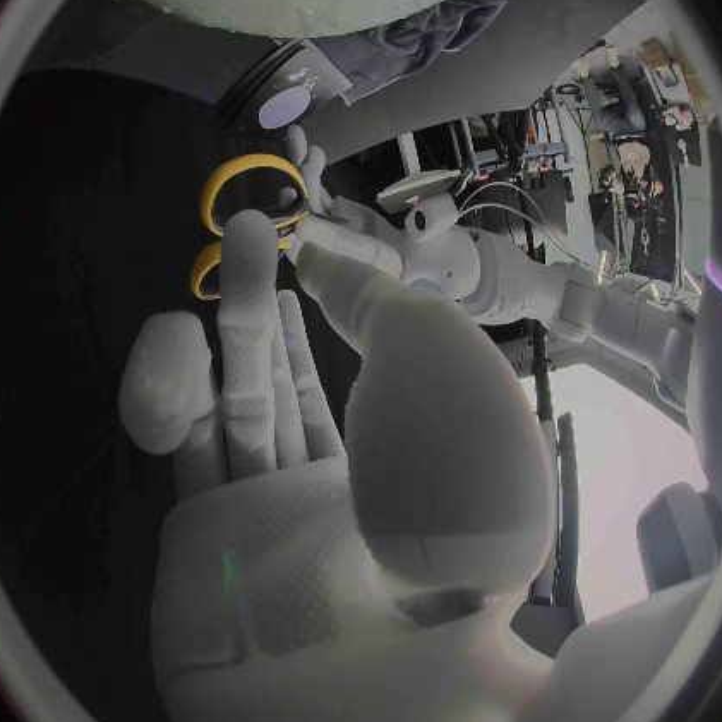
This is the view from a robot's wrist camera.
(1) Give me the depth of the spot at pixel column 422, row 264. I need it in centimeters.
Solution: Approx. 25.0 cm.
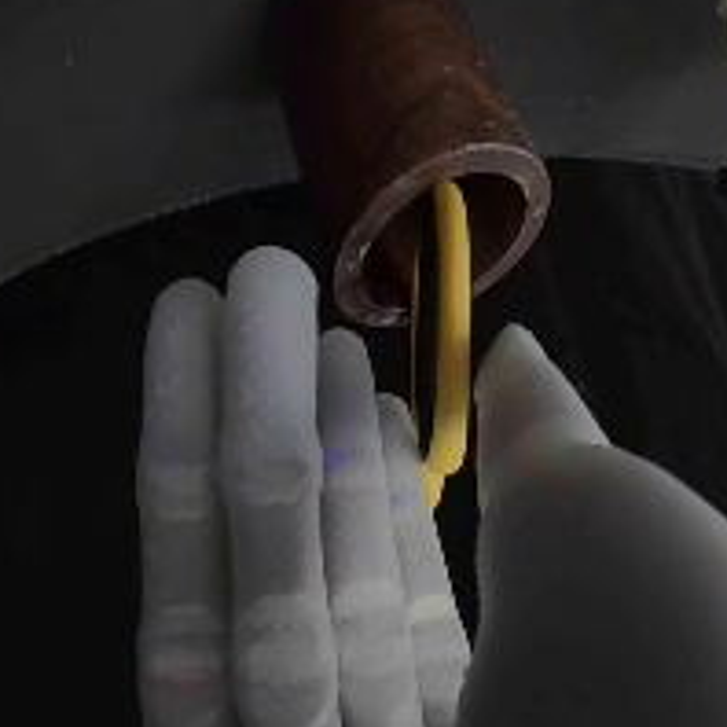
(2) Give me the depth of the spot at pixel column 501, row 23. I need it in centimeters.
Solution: Approx. 24.3 cm.
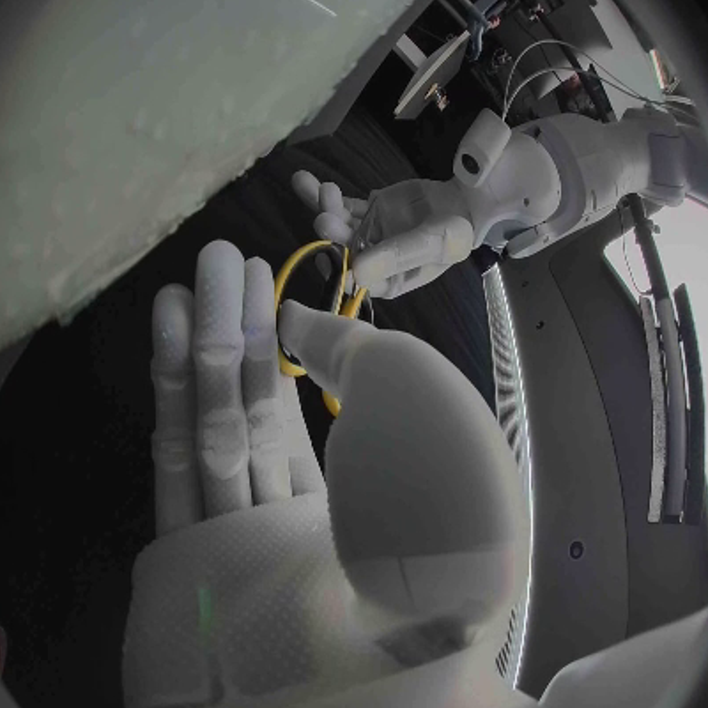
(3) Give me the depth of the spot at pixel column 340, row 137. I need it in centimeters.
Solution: Approx. 131.4 cm.
